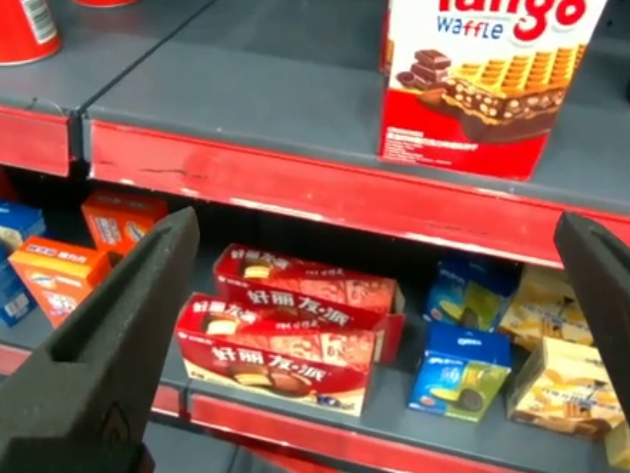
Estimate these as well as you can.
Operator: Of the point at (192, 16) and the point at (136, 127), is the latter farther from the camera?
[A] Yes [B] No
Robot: [B]
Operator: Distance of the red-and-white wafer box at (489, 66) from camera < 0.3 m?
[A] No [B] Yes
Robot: [B]
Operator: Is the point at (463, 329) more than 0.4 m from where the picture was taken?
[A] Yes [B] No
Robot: [A]
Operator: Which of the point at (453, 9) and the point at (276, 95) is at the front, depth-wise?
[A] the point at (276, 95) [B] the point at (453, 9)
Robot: [B]
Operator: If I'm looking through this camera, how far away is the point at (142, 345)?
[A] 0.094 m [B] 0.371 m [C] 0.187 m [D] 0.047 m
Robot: [A]
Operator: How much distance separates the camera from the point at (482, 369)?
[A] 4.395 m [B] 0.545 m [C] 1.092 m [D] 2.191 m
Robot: [B]
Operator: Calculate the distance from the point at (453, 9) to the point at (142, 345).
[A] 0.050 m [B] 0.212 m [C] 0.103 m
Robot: [B]
